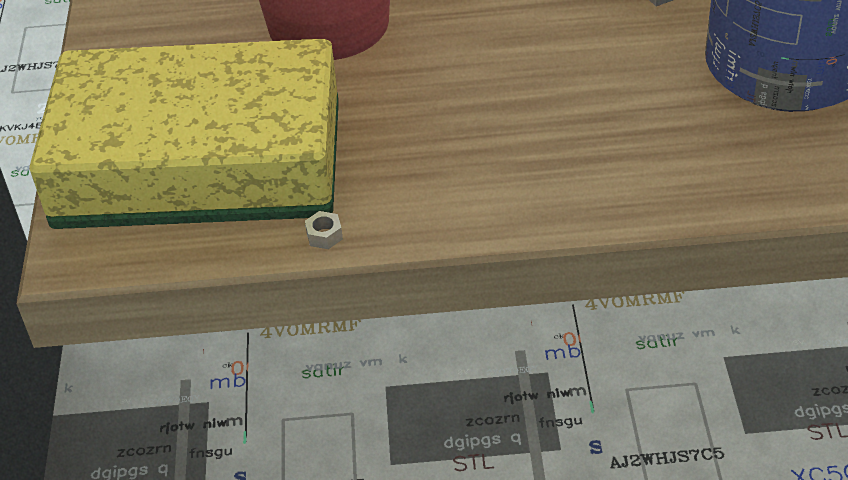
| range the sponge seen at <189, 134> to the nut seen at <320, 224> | 6cm |
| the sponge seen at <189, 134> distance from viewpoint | 53cm |
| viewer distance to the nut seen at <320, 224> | 54cm |
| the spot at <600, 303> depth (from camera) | 163cm |
